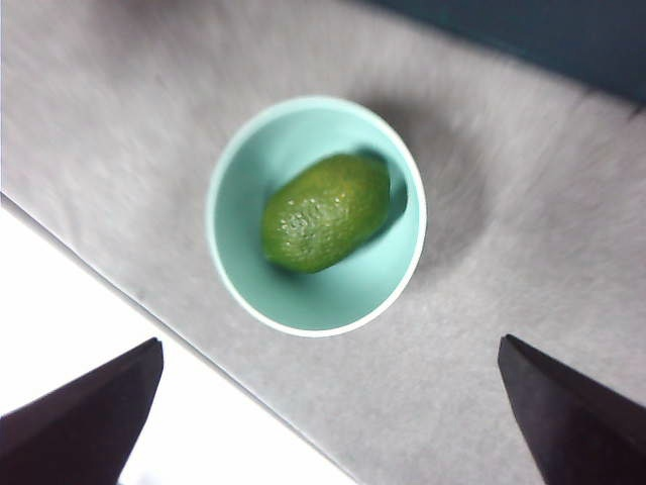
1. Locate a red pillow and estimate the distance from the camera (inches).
I can't see the red pillow here.
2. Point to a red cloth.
There isn't a red cloth in this view.
3. Locate the bowl with one point.
(x=217, y=201)
